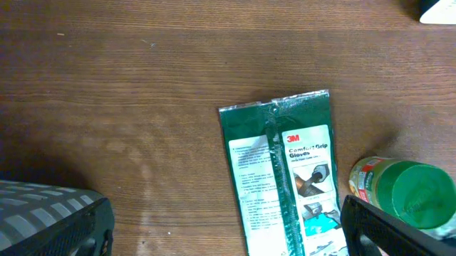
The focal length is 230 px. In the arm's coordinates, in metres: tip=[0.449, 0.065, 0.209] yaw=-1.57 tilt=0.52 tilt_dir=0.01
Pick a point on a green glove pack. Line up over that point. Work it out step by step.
Green glove pack: at (278, 131)
Where the gripper would land: (229, 164)
Error right in the image: about 0.064 m
Error up in the image: about 0.044 m
Image right, in the arm's axes = (cos(yaw), sin(yaw)) = (cos(-1.57), sin(-1.57)) = (0.001, -1.000)
Image up, in the arm's axes = (-sin(yaw), cos(yaw)) = (1.000, 0.001)
Move = error right * image right + error up * image up = 0.064 * (0.001, -1.000) + 0.044 * (1.000, 0.001) = (0.044, -0.064) m
Target = tip + move = (0.449, 0.065) + (0.044, -0.064) = (0.493, 0.001) m
Length of the move = sqrt(0.044^2 + (-0.064)^2) = 0.078 m
Lined up already (within 0.02 m)? 0.078 >= 0.02, so no
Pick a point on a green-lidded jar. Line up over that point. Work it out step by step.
Green-lidded jar: at (407, 187)
Where the gripper would land: (229, 164)
Error right in the image: about 0.179 m
Error up in the image: about -0.015 m
Image right, in the arm's axes = (cos(yaw), sin(yaw)) = (cos(-1.57), sin(-1.57)) = (0.001, -1.000)
Image up, in the arm's axes = (-sin(yaw), cos(yaw)) = (1.000, 0.001)
Move = error right * image right + error up * image up = 0.179 * (0.001, -1.000) + (-0.015) * (1.000, 0.001) = (-0.015, -0.179) m
Target = tip + move = (0.449, 0.065) + (-0.015, -0.179) = (0.434, -0.114) m
Length of the move = sqrt((-0.015)^2 + (-0.179)^2) = 0.180 m
Lined up already (within 0.02 m)? 0.180 >= 0.02, so no
